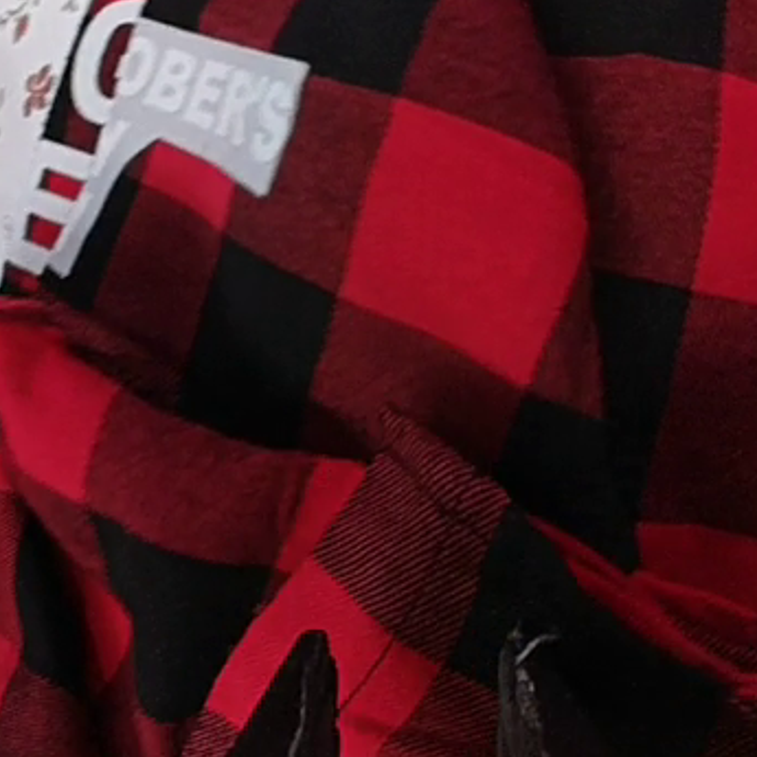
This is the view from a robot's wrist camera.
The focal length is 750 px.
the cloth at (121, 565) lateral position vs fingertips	left 2in
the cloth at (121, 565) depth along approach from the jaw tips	1in
